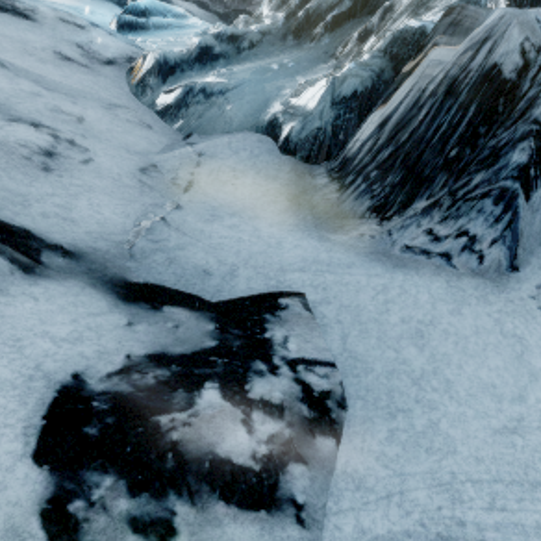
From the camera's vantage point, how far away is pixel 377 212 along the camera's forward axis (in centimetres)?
667

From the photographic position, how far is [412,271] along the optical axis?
547cm

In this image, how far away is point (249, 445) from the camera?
3439 millimetres

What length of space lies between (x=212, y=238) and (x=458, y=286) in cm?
240

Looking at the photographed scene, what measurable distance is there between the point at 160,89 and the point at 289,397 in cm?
753

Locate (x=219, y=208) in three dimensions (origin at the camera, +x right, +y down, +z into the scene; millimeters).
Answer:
(-601, -709, 6931)

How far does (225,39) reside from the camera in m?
10.3

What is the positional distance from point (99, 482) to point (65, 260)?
90.6 inches

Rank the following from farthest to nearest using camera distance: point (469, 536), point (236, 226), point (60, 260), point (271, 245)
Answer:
1. point (236, 226)
2. point (271, 245)
3. point (60, 260)
4. point (469, 536)

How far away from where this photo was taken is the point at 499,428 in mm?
3967

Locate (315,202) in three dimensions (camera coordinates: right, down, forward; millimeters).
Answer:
(549, -815, 7331)

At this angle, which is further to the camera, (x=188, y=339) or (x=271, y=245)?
(x=271, y=245)

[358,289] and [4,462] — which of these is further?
[358,289]

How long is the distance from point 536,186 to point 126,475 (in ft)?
14.8

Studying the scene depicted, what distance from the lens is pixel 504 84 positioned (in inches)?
234

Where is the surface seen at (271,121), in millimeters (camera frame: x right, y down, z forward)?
(3, -2124, 8623)

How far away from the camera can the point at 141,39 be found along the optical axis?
1318 centimetres

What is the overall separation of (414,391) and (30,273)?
2.90 m

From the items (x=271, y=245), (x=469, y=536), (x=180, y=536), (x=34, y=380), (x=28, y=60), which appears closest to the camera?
(x=180, y=536)

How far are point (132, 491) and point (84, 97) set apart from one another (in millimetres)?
7500

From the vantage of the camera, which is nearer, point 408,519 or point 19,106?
point 408,519

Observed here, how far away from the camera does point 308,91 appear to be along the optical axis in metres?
8.32

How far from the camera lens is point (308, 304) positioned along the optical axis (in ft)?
16.1
